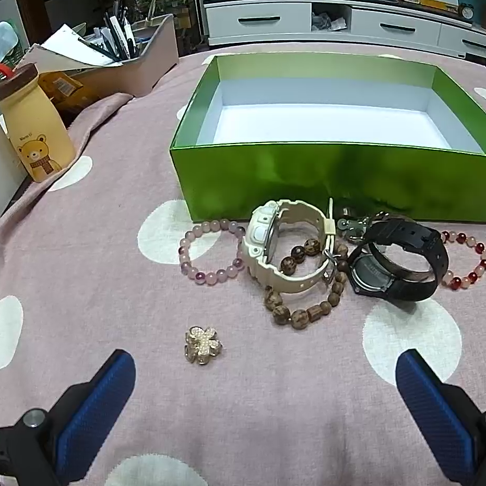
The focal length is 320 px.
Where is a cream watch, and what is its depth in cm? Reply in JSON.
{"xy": [291, 248], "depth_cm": 23.7}
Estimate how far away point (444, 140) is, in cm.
31.6
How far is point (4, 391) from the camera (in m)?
0.169
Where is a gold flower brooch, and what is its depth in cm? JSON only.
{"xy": [203, 344], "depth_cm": 18.3}
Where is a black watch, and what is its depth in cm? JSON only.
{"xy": [400, 263], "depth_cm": 22.3}
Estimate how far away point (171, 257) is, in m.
0.237
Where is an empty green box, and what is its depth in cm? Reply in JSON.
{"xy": [348, 185], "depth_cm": 22.0}
